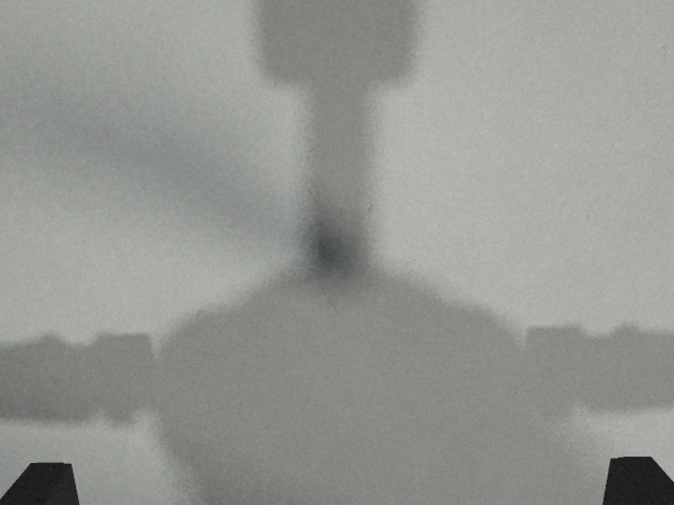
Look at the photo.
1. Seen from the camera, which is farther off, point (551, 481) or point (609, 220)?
point (551, 481)
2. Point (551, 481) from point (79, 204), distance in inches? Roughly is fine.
7 inches
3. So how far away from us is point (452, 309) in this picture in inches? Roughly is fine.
7 inches
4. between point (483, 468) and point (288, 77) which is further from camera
point (483, 468)
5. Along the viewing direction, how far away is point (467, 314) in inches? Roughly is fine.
7 inches
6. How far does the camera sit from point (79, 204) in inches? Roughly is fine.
6 inches
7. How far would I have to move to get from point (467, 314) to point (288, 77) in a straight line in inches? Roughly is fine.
4 inches
